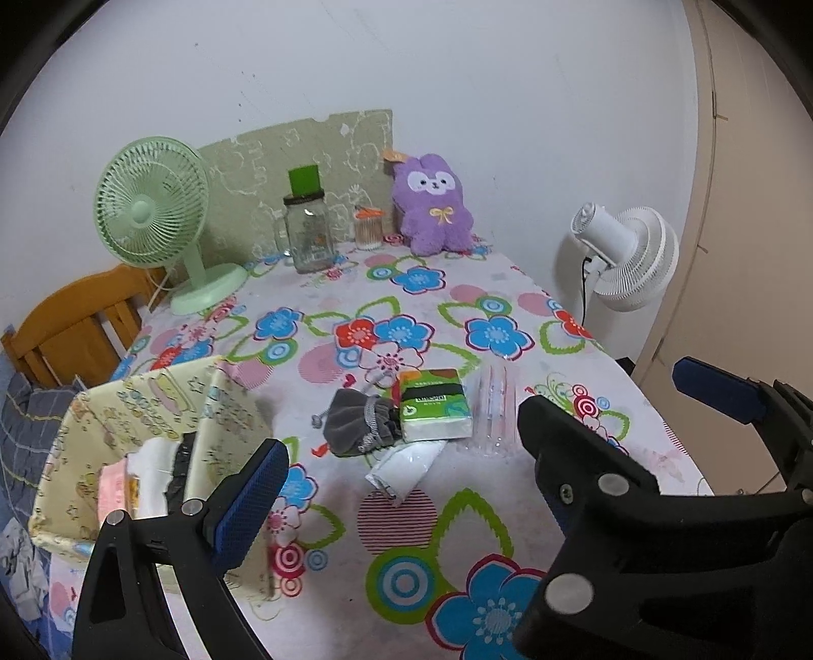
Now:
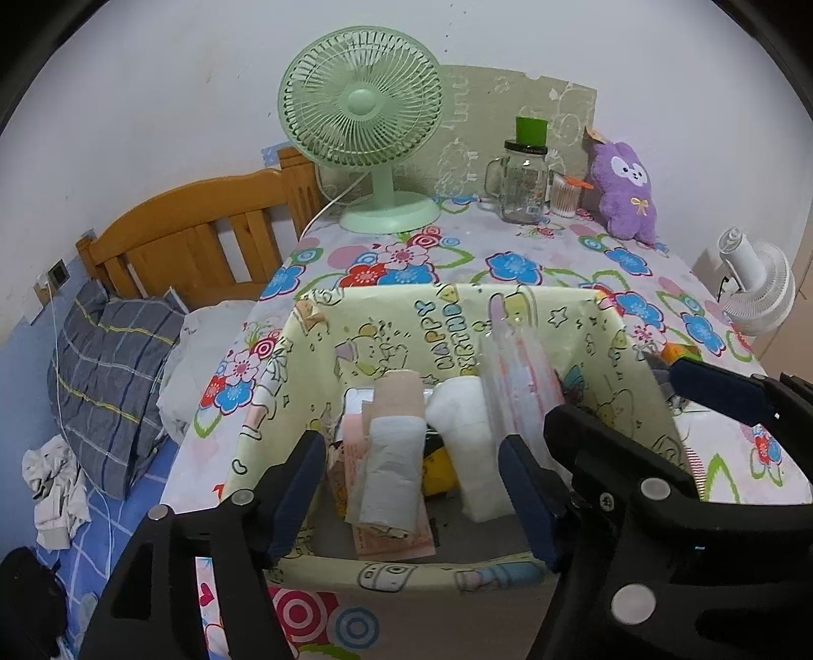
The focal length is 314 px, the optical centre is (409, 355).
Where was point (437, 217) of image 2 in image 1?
[242, 284]
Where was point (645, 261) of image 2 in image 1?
[443, 273]
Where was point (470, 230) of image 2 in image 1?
[260, 292]
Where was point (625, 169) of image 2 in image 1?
[424, 181]
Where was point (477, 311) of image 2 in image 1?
[147, 393]
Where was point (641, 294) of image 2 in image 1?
[413, 315]
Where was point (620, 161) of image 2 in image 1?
[418, 175]
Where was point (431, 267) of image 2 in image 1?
[212, 340]
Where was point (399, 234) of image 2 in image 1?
[204, 311]
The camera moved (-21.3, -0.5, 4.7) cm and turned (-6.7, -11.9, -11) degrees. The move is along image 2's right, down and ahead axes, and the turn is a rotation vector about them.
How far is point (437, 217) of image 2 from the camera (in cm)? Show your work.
Match in image 1: (242, 284)
Lens distortion: too large to triangulate
Estimated depth ≈ 49.2 cm
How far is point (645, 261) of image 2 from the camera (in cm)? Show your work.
Match in image 1: (443, 273)
Lens distortion: too large to triangulate
Estimated depth ≈ 39.6 cm
